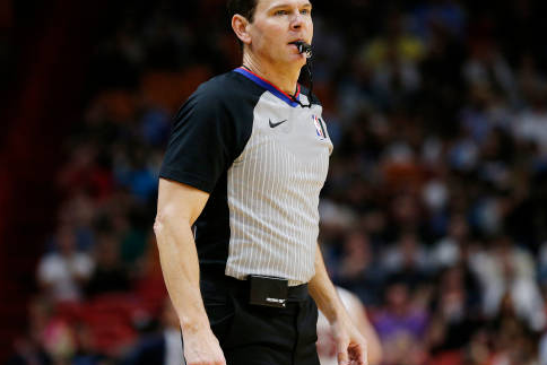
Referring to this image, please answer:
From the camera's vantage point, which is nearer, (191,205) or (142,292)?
(191,205)

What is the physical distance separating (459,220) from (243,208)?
16798mm

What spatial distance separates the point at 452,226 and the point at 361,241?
3.43ft

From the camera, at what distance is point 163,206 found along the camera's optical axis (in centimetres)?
585

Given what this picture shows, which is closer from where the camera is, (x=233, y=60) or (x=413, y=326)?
(x=413, y=326)

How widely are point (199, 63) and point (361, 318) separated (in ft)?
63.9

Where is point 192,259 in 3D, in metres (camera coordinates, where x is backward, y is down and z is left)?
(-5.75, 0.22, 0.23)

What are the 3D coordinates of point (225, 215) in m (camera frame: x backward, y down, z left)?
(-6.14, 0.10, 0.15)

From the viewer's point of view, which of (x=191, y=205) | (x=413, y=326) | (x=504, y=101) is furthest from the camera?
(x=504, y=101)

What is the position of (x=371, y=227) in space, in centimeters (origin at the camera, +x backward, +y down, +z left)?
(-2370, 53, -114)

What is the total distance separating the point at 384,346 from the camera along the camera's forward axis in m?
20.5

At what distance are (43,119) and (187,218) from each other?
79.5 feet

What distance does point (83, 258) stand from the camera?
25.1 m

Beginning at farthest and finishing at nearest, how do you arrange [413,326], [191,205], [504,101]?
[504,101], [413,326], [191,205]

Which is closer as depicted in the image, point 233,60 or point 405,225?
point 405,225

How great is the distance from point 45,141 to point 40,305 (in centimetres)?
627

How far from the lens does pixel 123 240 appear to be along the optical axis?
2537cm

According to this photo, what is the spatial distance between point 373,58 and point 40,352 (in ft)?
35.0

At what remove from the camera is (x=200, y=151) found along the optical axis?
19.3 ft

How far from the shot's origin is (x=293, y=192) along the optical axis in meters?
6.22

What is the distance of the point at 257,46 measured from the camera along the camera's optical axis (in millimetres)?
6405

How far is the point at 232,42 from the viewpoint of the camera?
31.9 metres

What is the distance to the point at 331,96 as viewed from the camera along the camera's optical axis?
29806mm
